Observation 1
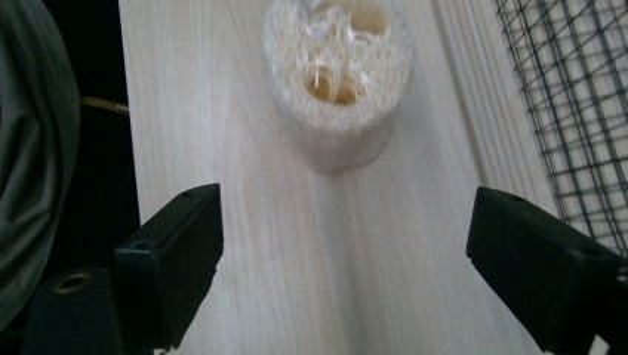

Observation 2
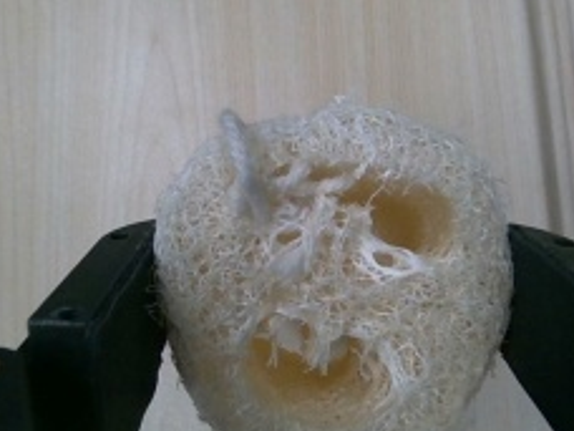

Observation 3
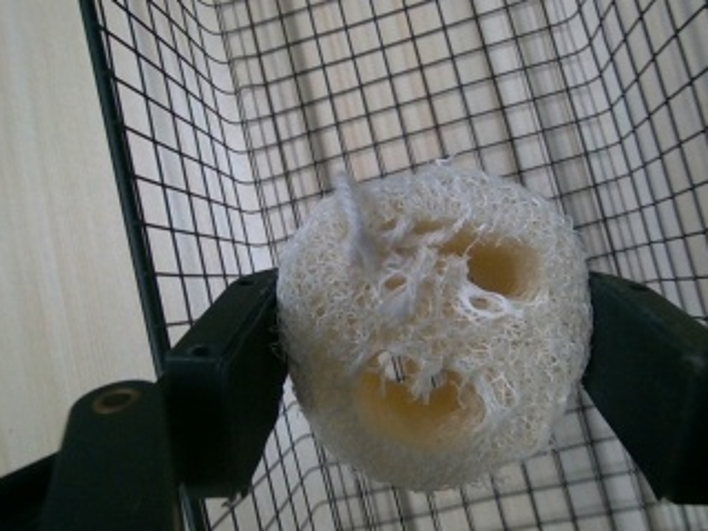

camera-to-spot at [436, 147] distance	19 centimeters
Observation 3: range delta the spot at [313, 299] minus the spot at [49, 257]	-15 centimeters
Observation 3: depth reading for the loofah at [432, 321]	7 centimeters
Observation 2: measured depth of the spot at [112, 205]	20 centimeters
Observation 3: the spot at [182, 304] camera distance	21 centimeters
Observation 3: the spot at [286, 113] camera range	20 centimeters
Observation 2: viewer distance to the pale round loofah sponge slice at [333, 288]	7 centimeters
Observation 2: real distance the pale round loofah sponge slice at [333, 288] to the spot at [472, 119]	14 centimeters
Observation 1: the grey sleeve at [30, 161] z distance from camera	26 centimeters
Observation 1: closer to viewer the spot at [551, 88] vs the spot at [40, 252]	the spot at [551, 88]
